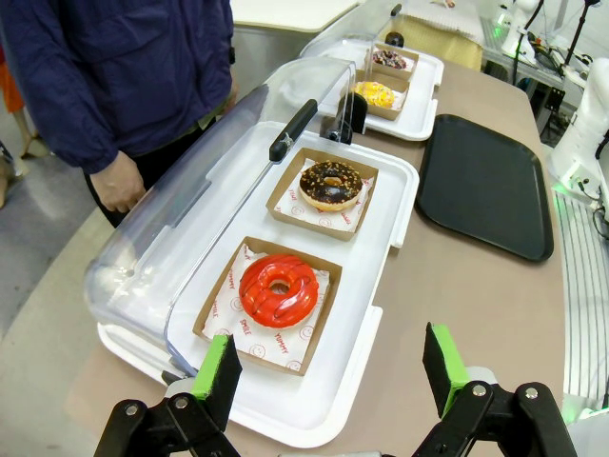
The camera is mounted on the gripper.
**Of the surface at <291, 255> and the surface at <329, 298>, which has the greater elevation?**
It's the surface at <291, 255>.

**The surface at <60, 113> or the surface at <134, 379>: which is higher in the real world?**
It's the surface at <60, 113>.

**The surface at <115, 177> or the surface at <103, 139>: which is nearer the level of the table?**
The surface at <115, 177> is lower.

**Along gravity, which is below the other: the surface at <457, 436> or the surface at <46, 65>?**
It's the surface at <46, 65>.

